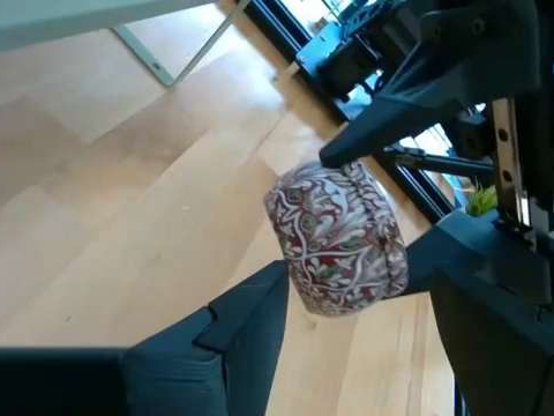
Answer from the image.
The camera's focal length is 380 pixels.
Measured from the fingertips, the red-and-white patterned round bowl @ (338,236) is 0.02 m away.
